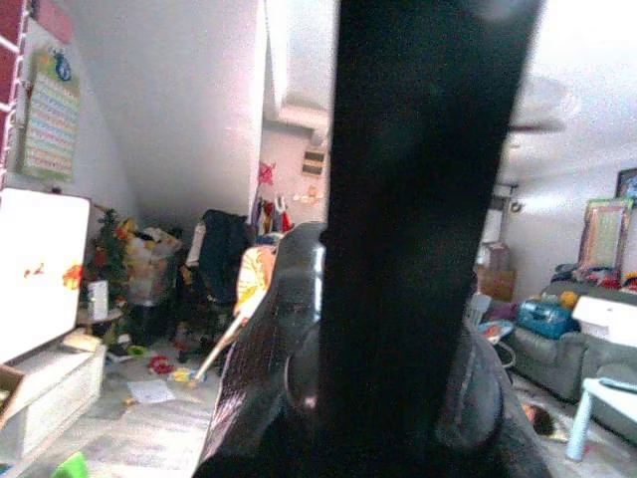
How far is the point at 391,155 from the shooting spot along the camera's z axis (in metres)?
0.053

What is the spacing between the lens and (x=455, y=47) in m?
0.049

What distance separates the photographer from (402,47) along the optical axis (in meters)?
0.050

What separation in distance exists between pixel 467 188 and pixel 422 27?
2.1cm

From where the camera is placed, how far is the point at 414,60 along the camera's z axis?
0.165 ft

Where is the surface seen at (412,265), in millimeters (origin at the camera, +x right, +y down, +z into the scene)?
(13, 4, 57)

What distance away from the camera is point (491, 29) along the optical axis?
0.161 ft

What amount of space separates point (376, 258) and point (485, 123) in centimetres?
2.3

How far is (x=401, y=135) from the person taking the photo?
0.053 m

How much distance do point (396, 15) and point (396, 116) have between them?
12 mm

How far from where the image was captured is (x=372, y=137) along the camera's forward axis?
53mm

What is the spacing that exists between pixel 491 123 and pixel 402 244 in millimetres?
19

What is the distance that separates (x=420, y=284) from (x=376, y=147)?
0.020 meters

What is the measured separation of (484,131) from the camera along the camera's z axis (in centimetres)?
5.3

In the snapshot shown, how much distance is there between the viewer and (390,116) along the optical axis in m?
0.052

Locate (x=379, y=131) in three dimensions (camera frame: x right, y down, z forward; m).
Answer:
(0.008, -0.014, 0.053)

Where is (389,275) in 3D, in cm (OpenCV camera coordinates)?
(1.0, 0.5, 5.7)
